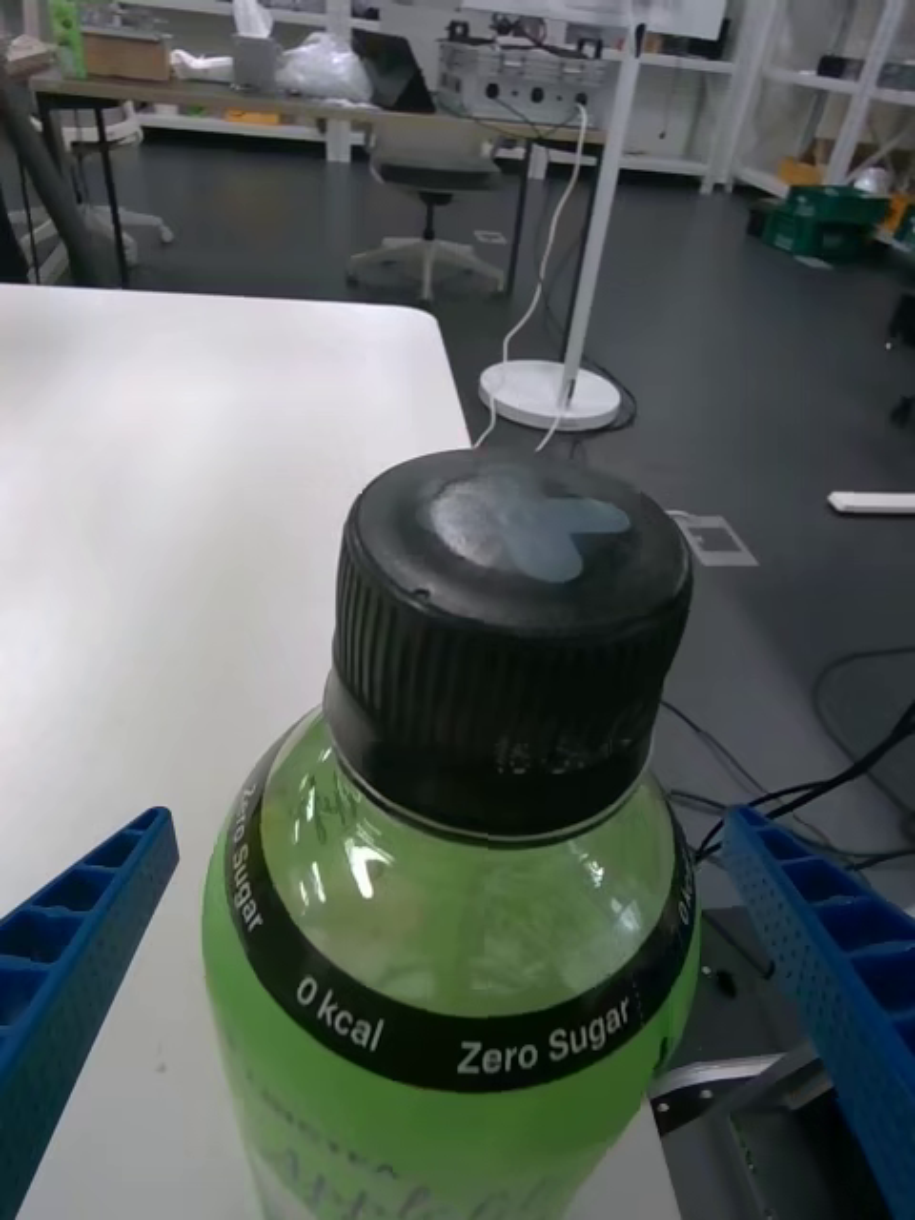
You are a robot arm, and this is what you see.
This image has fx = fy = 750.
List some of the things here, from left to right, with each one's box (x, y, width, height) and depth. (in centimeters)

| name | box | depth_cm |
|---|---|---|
| office chair | [10, 101, 163, 183] | 299.4 |
| cardboard box | [82, 27, 88, 55] | 209.3 |
| white shelf | [124, 0, 255, 30] | 345.1 |
| white shelf | [137, 112, 187, 29] | 507.8 |
| white plastic bag | [170, 50, 63, 32] | 222.4 |
| white plastic bag | [276, 32, 96, 73] | 215.5 |
| office chair | [347, 120, 158, 181] | 270.2 |
| white pole stand | [478, 27, 166, 404] | 234.9 |
| white shelf | [621, 154, 86, 23] | 519.5 |
| white shelf | [640, 53, 94, 23] | 472.5 |
| white shelf | [736, 168, 53, 30] | 494.9 |
| green plastic crate | [762, 208, 111, 55] | 416.7 |
| white shelf | [764, 67, 94, 28] | 430.8 |
| cardboard box | [778, 158, 46, 29] | 475.1 |
| green plastic crate | [782, 187, 108, 40] | 401.7 |

